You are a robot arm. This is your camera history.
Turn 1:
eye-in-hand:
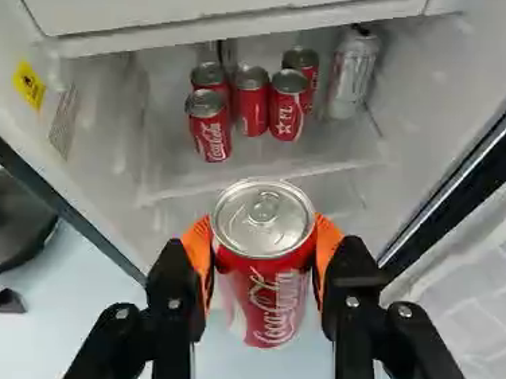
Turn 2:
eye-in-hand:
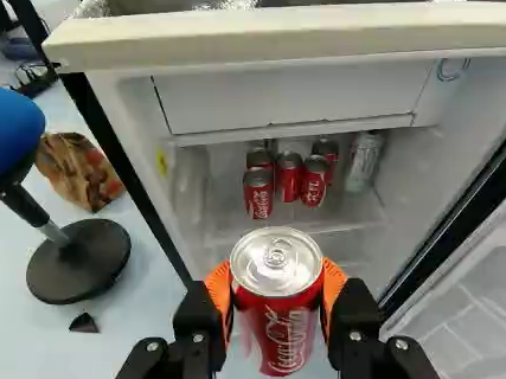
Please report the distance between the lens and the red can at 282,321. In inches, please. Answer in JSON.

{"estimate_in": 6.2}

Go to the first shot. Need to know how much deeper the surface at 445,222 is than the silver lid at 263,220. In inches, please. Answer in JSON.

{"estimate_in": 8.9}

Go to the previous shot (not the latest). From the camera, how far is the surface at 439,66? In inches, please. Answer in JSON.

{"estimate_in": 13.2}

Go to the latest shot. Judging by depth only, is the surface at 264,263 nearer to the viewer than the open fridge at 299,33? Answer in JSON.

{"estimate": true}

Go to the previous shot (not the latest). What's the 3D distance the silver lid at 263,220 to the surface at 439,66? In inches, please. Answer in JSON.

{"estimate_in": 11.8}

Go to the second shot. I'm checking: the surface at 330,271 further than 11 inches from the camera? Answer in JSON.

{"estimate": false}

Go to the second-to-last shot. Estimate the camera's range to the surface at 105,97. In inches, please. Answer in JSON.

{"estimate_in": 14.8}

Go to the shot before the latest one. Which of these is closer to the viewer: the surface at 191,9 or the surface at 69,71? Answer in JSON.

{"estimate": "surface at 191,9"}

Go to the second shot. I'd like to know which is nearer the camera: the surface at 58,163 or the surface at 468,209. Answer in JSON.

{"estimate": "surface at 468,209"}

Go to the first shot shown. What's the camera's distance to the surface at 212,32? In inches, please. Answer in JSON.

{"estimate_in": 10.5}

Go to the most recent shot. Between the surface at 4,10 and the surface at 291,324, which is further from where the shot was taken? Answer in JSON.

{"estimate": "surface at 4,10"}

